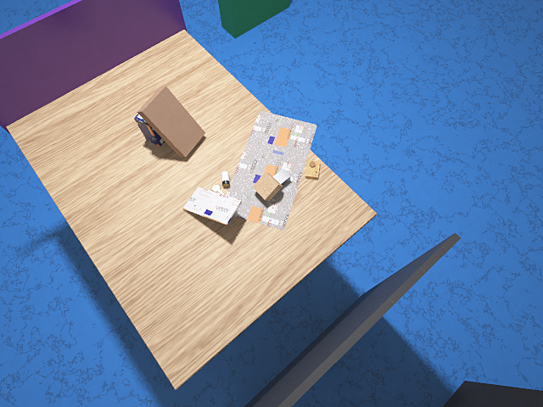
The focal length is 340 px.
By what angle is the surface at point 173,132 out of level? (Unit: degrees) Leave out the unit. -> 55
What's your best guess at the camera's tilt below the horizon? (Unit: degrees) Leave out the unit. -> 66
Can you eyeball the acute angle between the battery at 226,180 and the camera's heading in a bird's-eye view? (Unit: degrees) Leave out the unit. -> 7
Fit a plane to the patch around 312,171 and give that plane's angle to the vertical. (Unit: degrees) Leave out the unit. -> 89
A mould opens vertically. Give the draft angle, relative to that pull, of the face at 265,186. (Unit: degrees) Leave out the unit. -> 63
